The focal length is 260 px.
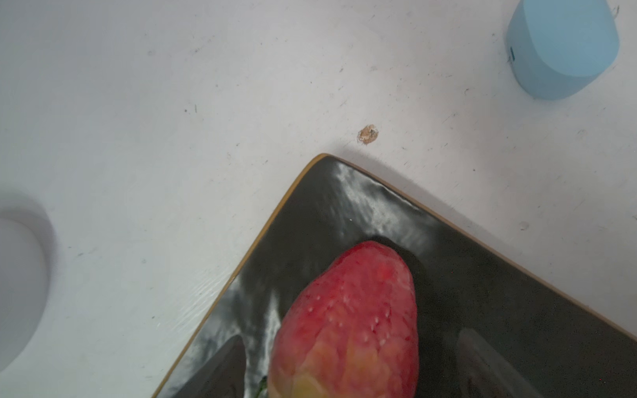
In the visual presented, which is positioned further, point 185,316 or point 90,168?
point 90,168

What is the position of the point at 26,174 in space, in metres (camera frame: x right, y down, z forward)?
(-0.192, -0.015, 0.179)

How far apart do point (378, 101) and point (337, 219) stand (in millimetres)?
76

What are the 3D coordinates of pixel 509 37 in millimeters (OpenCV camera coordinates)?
(111, -88, 147)

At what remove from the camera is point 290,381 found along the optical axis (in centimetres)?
8.8

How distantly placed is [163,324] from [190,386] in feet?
0.32

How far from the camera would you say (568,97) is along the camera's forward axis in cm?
14.5

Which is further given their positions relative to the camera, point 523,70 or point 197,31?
point 197,31

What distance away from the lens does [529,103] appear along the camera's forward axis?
0.484 feet

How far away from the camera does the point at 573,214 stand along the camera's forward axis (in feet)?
0.44

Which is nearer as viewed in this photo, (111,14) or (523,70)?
(523,70)

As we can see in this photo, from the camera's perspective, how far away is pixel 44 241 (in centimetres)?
16.7

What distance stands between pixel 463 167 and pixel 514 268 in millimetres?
54

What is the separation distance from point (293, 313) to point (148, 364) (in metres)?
0.10

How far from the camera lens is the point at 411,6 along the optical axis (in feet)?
0.56

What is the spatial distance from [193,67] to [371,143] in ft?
0.43

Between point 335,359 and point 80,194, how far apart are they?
0.604ft

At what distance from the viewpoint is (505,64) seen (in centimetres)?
15.4

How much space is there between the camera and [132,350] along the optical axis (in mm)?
147

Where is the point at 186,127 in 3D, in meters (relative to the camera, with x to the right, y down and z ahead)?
(-0.084, -0.043, 0.170)

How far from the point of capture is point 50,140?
0.595 feet
